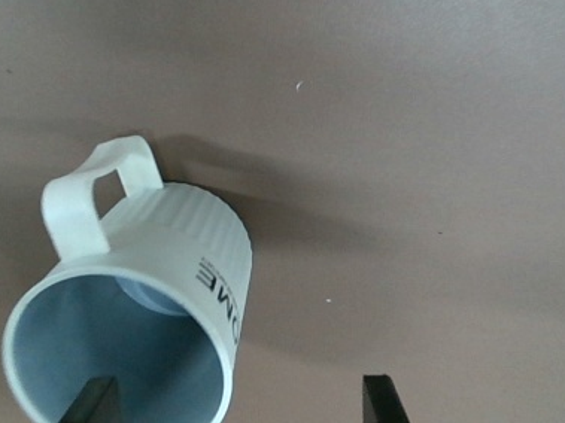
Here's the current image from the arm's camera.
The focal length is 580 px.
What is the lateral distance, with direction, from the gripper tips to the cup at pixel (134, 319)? 5.9 cm to the left
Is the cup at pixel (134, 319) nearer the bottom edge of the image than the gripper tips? no
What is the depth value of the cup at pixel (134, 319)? about 28.1 cm
